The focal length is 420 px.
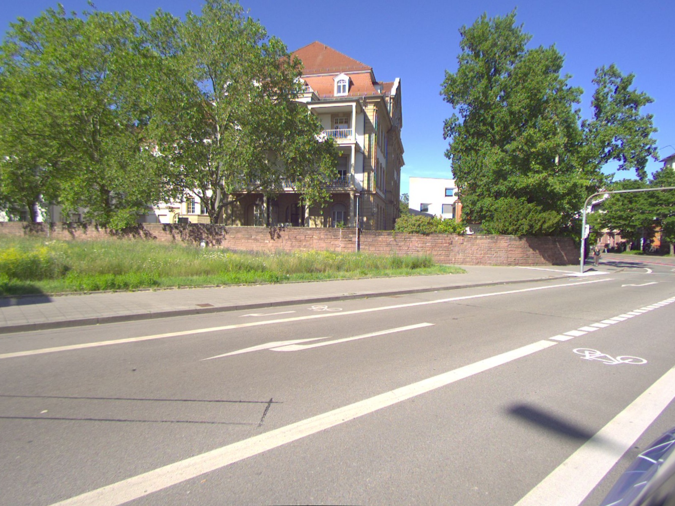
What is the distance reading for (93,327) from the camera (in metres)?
7.40

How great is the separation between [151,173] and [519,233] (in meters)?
27.5

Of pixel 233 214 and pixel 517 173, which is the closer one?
pixel 517 173

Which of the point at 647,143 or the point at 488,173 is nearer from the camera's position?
the point at 647,143

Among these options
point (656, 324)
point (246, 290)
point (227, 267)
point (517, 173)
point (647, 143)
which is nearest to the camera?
point (656, 324)

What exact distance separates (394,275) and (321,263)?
3225 millimetres

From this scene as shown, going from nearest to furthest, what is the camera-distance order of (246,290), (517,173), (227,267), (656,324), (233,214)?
(656,324) → (246,290) → (227,267) → (517,173) → (233,214)

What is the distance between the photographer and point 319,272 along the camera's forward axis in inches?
672

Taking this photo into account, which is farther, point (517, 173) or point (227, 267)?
point (517, 173)

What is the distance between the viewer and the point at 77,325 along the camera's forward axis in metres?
7.43

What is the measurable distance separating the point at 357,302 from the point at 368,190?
104 ft

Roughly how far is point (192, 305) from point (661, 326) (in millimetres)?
9773

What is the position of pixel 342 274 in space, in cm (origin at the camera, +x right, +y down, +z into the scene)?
(19, 82, 1665)

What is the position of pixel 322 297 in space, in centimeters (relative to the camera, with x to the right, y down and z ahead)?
(-42, 118, 1173)

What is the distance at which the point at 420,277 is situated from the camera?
18.2m

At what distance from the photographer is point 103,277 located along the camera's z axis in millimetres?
10608

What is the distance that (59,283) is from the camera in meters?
10.2

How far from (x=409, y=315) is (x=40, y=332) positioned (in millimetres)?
7095

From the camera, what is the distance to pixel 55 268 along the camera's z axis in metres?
11.2

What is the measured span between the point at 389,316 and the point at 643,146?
98.7 ft

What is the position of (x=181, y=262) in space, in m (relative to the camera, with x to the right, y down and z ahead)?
(-5.41, 0.33, 14.21)

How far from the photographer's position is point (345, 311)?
9929 millimetres

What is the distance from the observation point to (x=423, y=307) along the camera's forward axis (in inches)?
426
